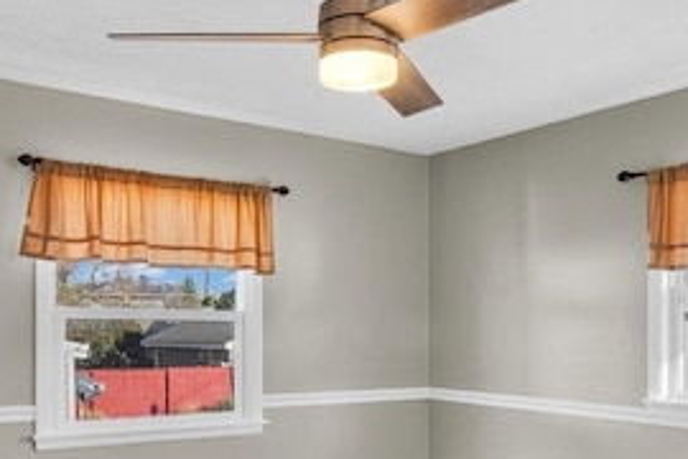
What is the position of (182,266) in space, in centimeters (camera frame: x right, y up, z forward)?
(-81, -19, 396)

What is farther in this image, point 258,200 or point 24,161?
point 258,200

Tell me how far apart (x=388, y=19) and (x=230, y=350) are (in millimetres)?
2391

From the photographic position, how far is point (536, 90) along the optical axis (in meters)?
3.79

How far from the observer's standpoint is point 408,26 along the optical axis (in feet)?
7.37

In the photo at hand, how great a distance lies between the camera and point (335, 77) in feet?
7.50

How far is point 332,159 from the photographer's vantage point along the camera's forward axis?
4.58 metres

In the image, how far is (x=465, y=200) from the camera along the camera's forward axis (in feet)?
15.5

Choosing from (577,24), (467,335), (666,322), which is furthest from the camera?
(467,335)

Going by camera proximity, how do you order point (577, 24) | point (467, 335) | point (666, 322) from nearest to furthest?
point (577, 24), point (666, 322), point (467, 335)

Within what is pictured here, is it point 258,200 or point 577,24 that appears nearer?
point 577,24

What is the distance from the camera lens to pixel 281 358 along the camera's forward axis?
426cm

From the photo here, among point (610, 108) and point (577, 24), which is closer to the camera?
point (577, 24)

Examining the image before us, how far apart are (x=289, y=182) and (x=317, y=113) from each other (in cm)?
44

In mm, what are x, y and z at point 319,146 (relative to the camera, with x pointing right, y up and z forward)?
(-140, 445, 4535)

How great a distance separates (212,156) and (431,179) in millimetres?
1481

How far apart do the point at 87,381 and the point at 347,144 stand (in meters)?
1.96

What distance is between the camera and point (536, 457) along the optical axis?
4.12 meters

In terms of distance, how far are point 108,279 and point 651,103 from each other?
2.66 meters

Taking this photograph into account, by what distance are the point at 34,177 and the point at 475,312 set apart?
8.04ft

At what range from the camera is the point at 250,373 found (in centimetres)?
414

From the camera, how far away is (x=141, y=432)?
12.3ft

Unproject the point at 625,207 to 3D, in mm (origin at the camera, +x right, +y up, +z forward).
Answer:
(1324, 89, 3857)
